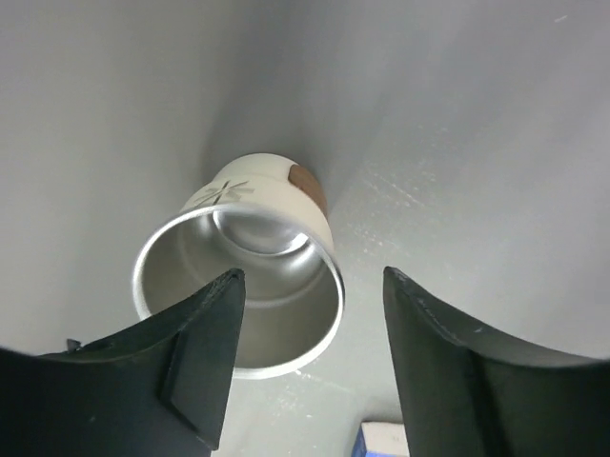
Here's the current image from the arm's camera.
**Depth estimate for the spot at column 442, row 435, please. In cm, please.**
approximately 8 centimetres

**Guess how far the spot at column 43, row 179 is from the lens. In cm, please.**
approximately 21 centimetres

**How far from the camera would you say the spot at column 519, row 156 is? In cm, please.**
approximately 20 centimetres

